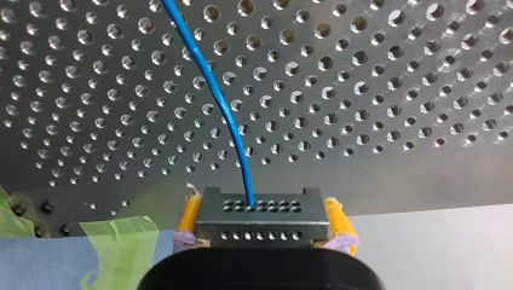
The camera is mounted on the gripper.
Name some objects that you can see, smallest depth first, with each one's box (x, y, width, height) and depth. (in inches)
1. perforated metal plate: [0, 0, 513, 234], 9.3 in
2. green tape: [80, 216, 78, 74], 13.6 in
3. green tape: [0, 186, 35, 52], 13.7 in
4. blue cloth: [0, 231, 174, 59], 18.8 in

